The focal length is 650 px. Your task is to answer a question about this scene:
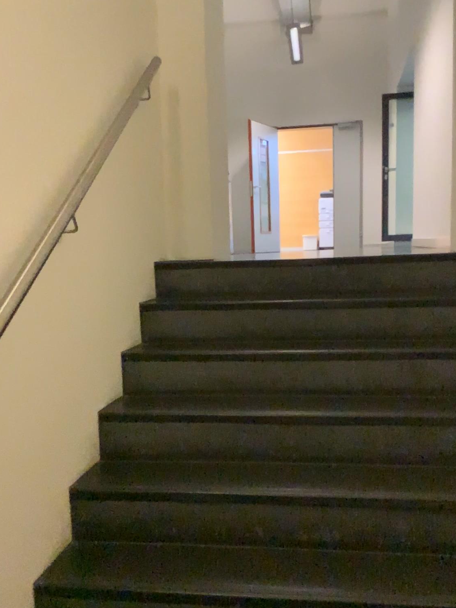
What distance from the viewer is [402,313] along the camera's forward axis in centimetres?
257

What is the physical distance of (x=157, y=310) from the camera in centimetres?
279

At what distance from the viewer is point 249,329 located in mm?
2602

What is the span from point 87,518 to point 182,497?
0.98 ft

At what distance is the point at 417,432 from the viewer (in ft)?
6.91

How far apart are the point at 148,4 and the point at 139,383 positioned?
1.82m

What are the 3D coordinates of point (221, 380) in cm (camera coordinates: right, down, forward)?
(-2, 29, 241)

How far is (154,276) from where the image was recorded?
292cm

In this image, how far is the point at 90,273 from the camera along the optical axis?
220cm

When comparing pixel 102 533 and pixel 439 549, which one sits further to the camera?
pixel 102 533

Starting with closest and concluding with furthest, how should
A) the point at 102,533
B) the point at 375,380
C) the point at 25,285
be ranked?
1. the point at 25,285
2. the point at 102,533
3. the point at 375,380

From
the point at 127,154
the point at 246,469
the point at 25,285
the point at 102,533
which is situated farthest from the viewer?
the point at 127,154

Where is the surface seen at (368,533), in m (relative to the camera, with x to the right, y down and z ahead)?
(0.41, 0.66, 1.84)

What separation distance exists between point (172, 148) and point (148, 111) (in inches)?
15.9

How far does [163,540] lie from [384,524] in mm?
651

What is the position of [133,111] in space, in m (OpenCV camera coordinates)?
(-0.38, -0.76, 2.62)

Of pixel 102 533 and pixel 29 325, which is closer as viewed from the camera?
pixel 29 325

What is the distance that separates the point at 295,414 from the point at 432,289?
0.86 metres

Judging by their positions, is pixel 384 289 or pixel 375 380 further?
pixel 384 289

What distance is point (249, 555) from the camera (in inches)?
72.8

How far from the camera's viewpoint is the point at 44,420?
5.93 ft

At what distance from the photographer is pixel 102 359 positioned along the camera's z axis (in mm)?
2303

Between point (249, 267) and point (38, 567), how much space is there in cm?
159
